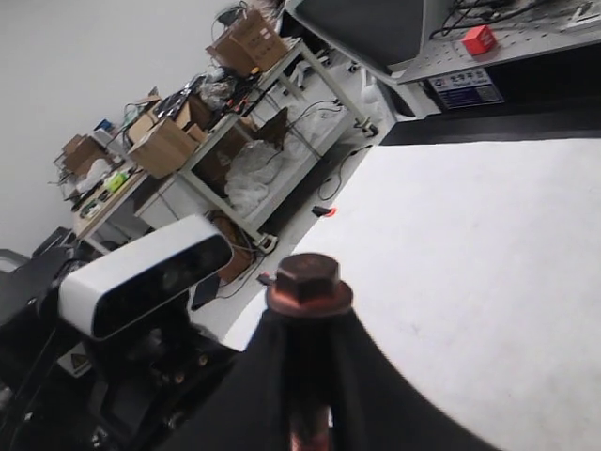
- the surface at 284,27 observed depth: 286.7 cm
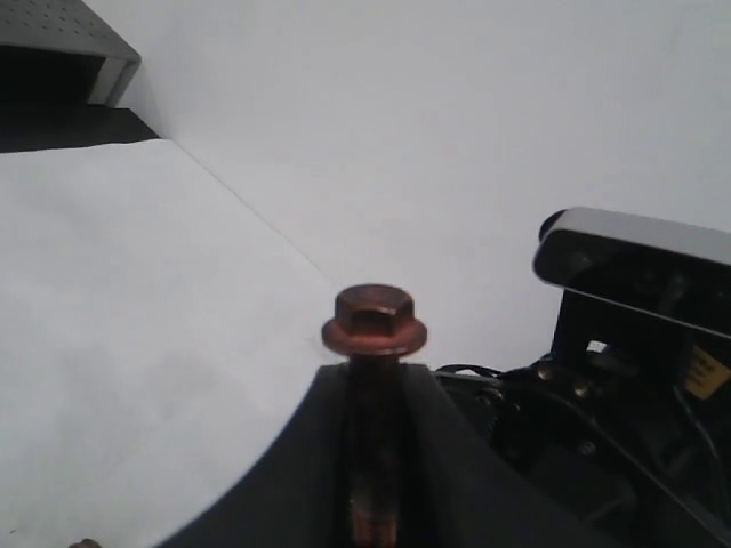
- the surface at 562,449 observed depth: 18.1 cm
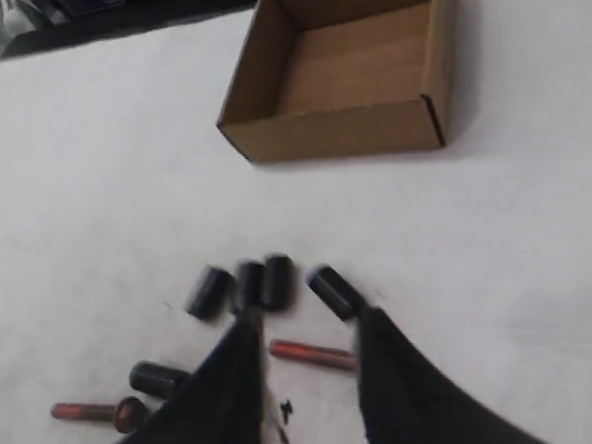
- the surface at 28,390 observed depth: 38.7 cm
